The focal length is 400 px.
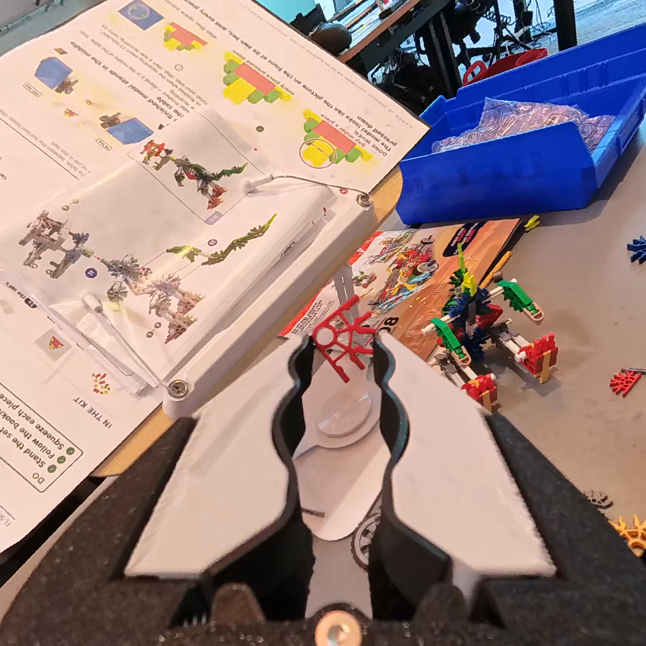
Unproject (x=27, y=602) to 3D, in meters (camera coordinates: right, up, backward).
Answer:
(-0.043, -0.041, -0.056)

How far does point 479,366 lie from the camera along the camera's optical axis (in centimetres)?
36.4

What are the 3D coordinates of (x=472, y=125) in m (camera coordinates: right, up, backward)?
(0.246, 0.309, -0.685)

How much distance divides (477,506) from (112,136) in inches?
14.50

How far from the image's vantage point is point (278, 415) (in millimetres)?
93

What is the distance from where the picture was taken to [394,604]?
9.45 inches

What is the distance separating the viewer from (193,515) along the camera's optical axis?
0.068 metres

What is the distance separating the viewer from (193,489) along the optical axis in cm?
7.4

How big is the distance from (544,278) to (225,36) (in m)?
0.370

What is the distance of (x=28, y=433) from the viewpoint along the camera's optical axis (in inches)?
9.44

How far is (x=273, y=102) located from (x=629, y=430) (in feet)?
1.228

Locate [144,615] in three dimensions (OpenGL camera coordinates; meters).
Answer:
(-0.025, -0.042, -0.053)

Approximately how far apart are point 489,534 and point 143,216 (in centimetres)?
30.3

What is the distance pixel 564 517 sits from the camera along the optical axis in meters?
0.064

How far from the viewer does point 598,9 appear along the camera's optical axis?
3.284 m

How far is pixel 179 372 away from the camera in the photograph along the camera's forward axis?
0.245 meters
